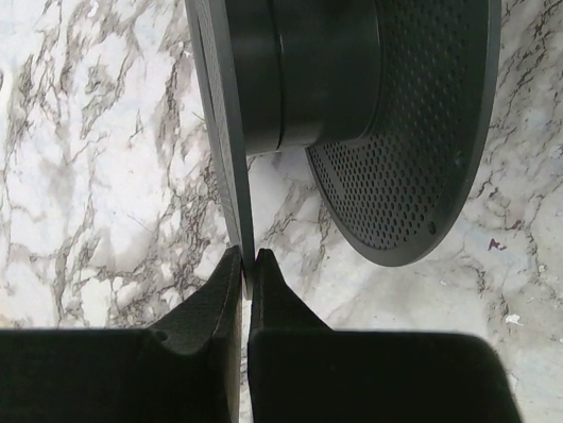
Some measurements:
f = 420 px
How much is the distance from point x=457, y=229 to point x=26, y=290 (millimetres)?
433 mm
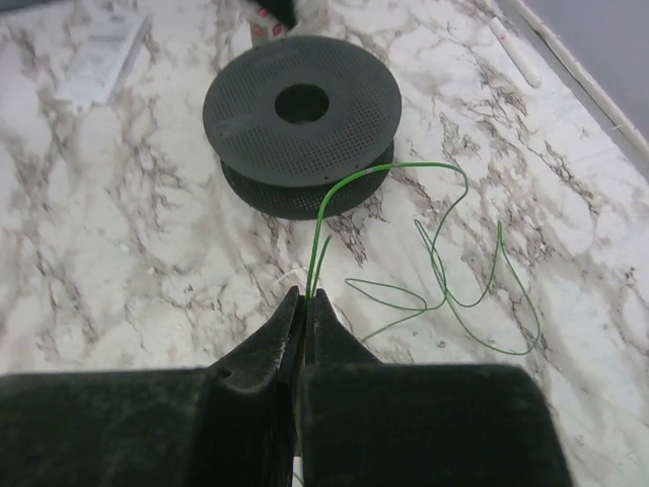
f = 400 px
How much is the distance from point x=367, y=400 to point x=216, y=456 (millimetres)?
19 mm
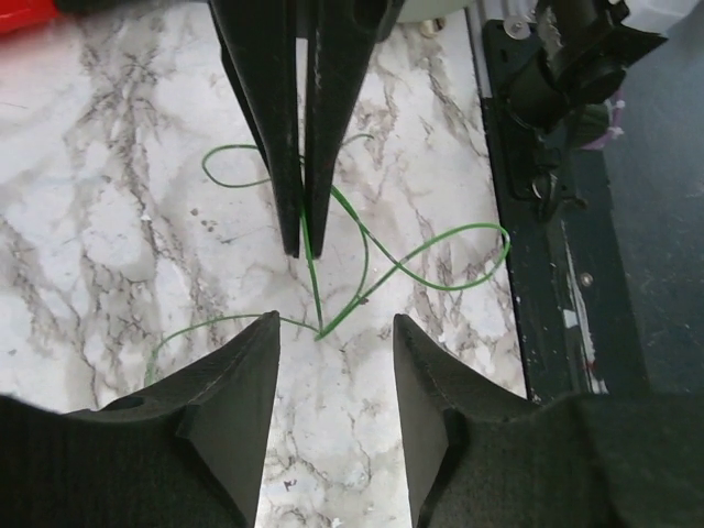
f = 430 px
How much is the distance from point x=406, y=371 to point x=584, y=281 (millimetres)?
363 mm
